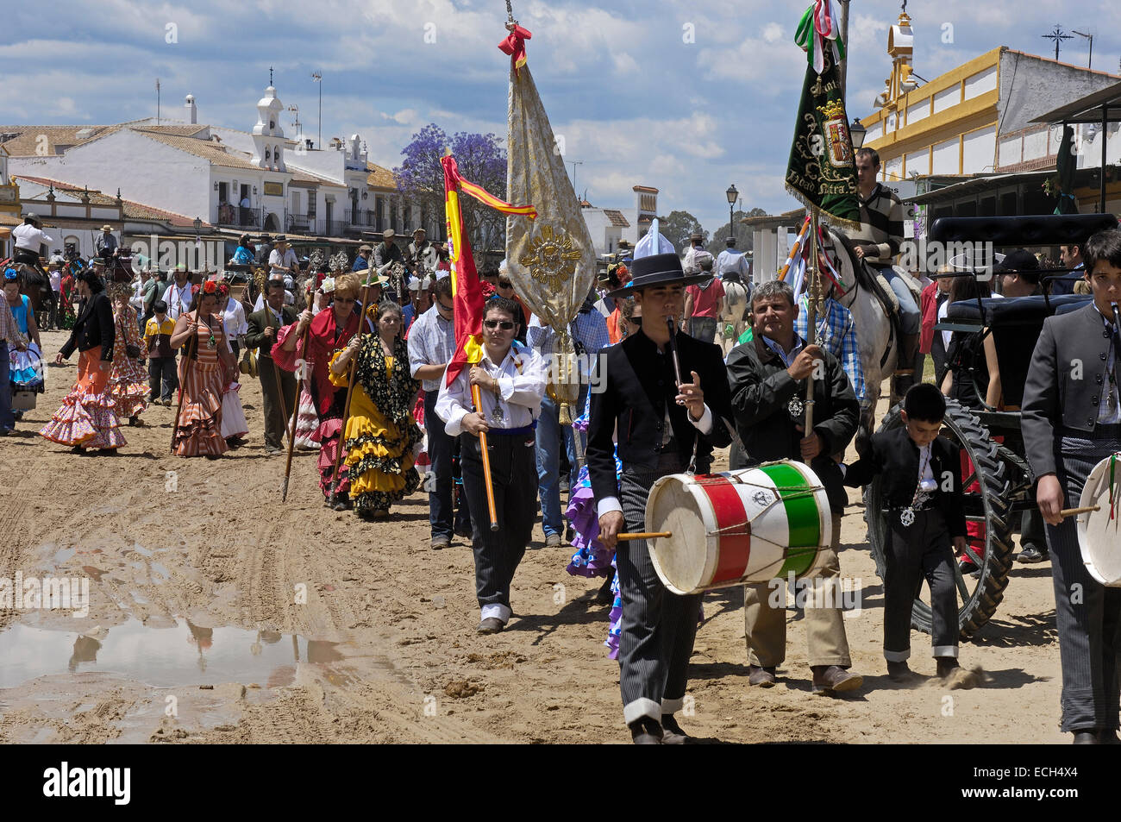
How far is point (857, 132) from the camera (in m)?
13.789
